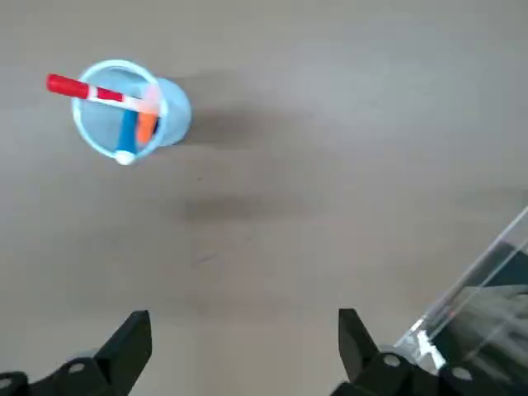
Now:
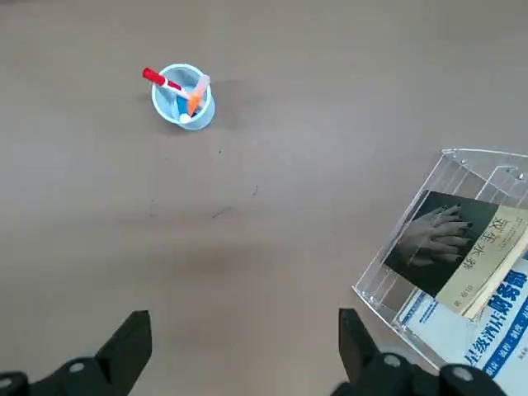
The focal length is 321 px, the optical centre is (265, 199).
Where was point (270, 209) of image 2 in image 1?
[270, 259]
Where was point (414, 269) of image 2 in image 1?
hidden
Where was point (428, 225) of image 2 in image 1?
[506, 309]
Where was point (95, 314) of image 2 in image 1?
[57, 365]
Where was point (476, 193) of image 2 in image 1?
out of view
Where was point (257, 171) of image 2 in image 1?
[254, 206]
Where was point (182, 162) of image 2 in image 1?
[148, 191]
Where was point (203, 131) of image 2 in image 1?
[175, 148]
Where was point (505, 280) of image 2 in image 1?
out of view
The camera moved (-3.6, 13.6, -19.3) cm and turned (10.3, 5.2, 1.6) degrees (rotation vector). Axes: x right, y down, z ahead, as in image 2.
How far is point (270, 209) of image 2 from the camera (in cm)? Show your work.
Same point in image 1: (270, 259)
Lens distortion: small
With the camera's turn undone = (270, 259) rotated by (-10.3, -5.2, -1.6) degrees = (243, 322)
Shift in y = 322 - 209 = 113 px
Pixels from centre = 322 - 199 = 123 px
Depth = (focal length * move down - pixels from centre * move ahead) / shift = (321 * 13.6 - 123 * (-19.3)) / 113 = (4365.6 - (-2373.9)) / 113 = 6739.5 / 113 = 59.6 cm
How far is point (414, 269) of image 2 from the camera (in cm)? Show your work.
Same point in image 1: hidden, so can't triangulate
Estimated depth ≈ 52.5 cm
